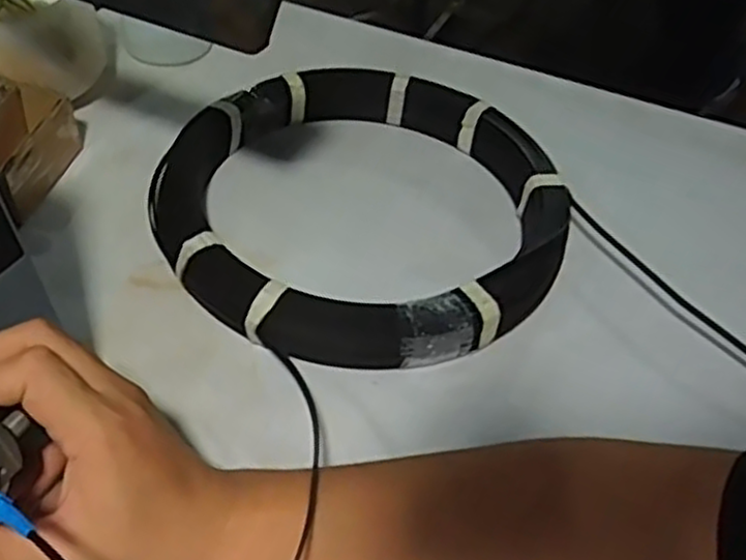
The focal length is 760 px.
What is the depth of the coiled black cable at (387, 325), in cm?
56.2
